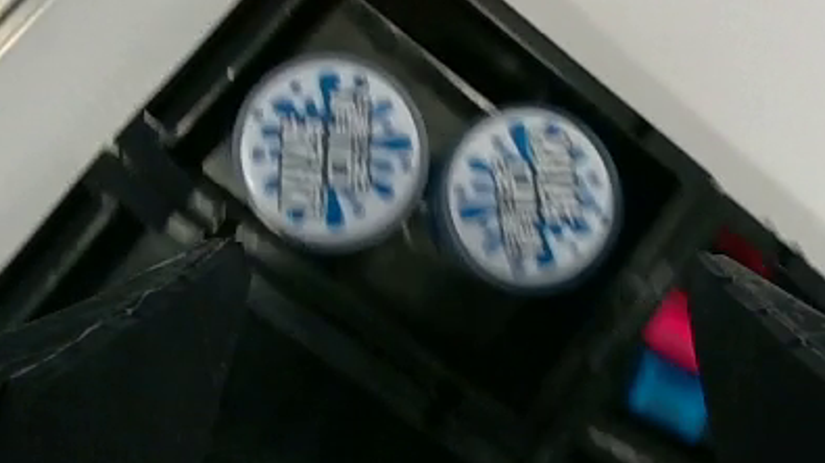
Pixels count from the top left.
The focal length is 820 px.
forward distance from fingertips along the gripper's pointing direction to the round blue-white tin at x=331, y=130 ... 10.1 cm
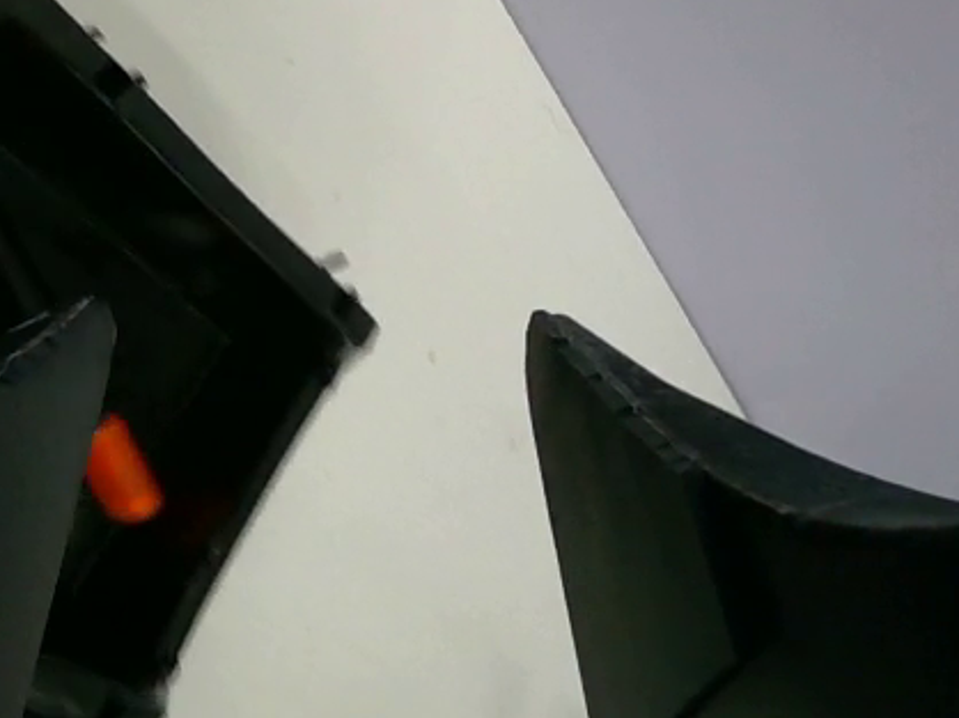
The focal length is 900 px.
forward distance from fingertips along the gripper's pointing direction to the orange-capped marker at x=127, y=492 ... 2.4 cm
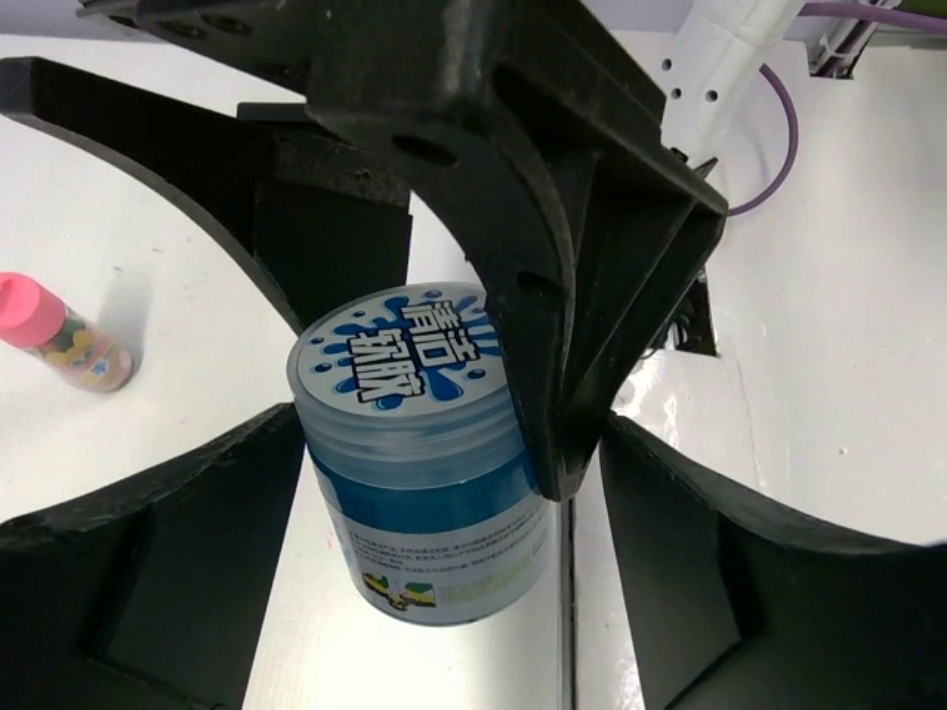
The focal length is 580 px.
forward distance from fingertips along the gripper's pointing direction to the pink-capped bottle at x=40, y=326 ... 17.3 cm
